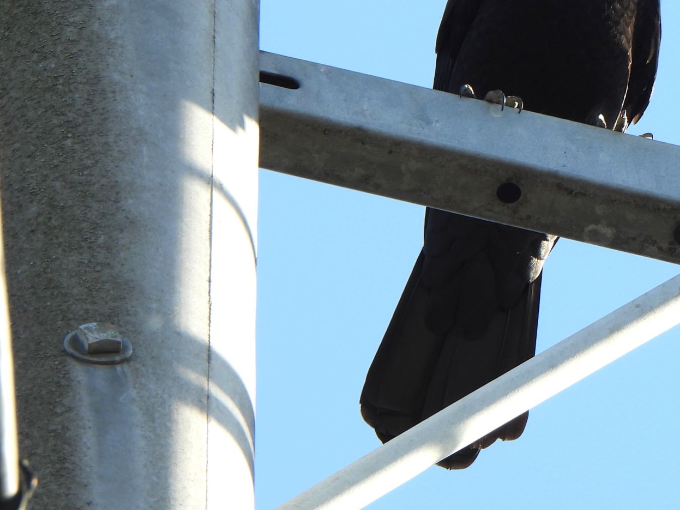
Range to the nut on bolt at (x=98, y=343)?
Approx. 138.2 cm
